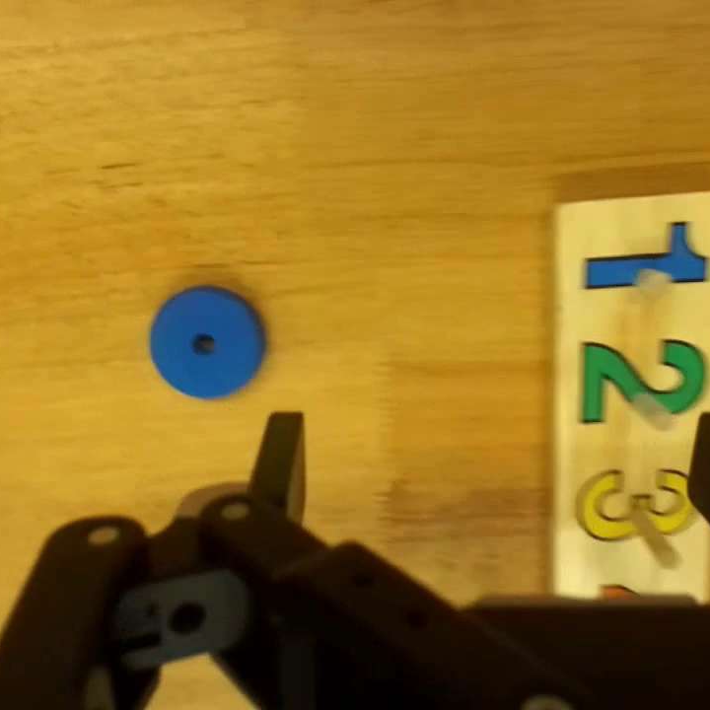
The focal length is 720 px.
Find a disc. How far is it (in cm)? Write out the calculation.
Location: (205, 370)
Edges: (149, 342), (266, 342)
Size in the image = 266 - 149 = 117 px
Real size ≈ 3.9 cm
Depth = focal length × real size / size in the image = 720 × 3.9 / 117 = 24.0 cm
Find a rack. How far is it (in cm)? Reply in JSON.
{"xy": [642, 319], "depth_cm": 24.3}
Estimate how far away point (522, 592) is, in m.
0.272
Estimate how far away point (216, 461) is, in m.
0.261
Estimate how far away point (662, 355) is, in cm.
24.6
